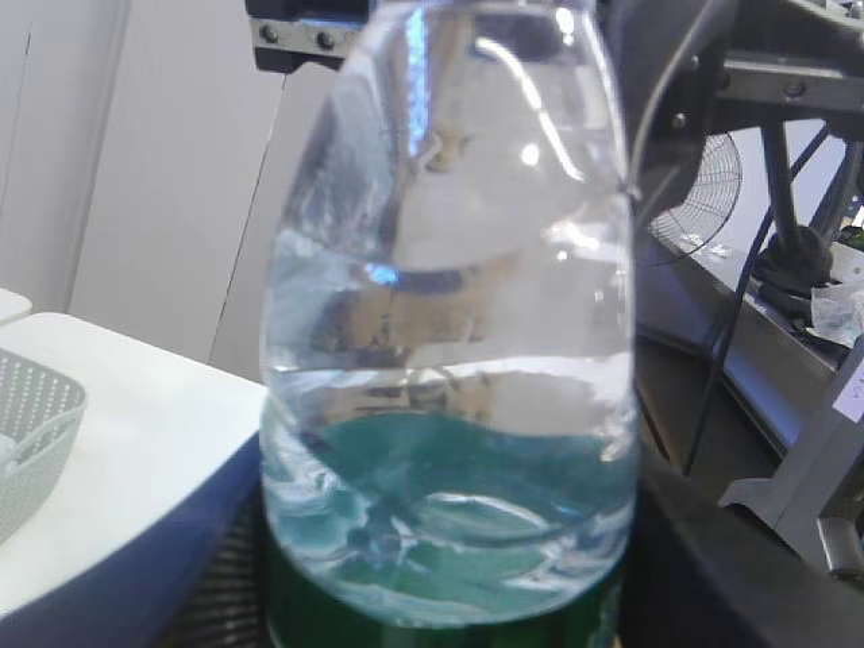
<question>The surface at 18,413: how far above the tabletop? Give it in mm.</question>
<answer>~52 millimeters</answer>
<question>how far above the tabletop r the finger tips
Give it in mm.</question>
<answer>~324 millimeters</answer>
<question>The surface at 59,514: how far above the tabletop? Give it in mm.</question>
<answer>~0 millimeters</answer>
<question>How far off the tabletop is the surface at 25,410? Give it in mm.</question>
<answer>~57 millimeters</answer>
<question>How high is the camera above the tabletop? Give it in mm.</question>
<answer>~389 millimeters</answer>
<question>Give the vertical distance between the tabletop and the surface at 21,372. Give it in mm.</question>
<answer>~82 millimeters</answer>
